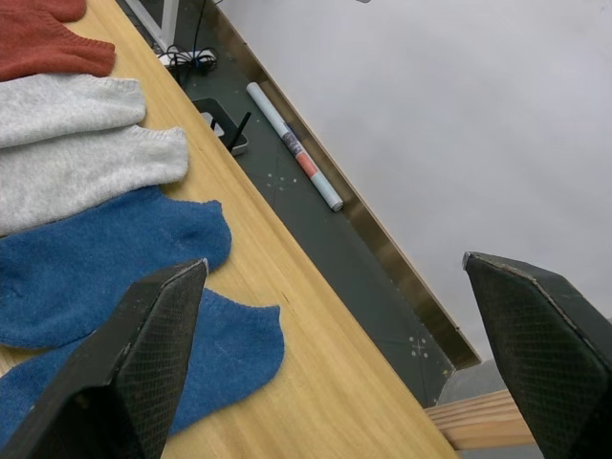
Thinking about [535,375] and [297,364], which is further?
[297,364]

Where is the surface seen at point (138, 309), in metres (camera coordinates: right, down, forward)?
(-0.032, 0.015, 0.070)

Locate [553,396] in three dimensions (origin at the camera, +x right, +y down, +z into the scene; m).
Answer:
(0.045, 0.031, 0.068)

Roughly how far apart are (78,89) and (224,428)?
1.017 ft

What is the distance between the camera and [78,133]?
30.4cm

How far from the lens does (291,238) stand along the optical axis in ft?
1.06

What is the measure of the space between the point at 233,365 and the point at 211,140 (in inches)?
8.75

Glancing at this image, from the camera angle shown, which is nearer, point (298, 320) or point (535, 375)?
point (535, 375)

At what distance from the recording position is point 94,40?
0.37m

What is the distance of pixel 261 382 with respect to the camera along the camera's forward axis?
9.49 inches

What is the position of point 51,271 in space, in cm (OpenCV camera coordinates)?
(-15.7, 2.6, 22.5)

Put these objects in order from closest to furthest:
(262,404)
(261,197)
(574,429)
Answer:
(574,429)
(262,404)
(261,197)

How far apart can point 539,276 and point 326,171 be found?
127.9 cm

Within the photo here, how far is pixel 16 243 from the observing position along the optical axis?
0.22 meters

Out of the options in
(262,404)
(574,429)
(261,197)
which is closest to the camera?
(574,429)

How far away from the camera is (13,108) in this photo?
0.28 metres

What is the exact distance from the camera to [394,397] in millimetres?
276

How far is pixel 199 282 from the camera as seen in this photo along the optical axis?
0.323ft

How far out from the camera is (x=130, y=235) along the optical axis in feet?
0.85

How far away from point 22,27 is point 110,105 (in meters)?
0.12

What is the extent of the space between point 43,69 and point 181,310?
1.177 ft

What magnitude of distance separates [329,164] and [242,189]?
1.00 metres

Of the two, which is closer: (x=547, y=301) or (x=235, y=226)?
(x=547, y=301)
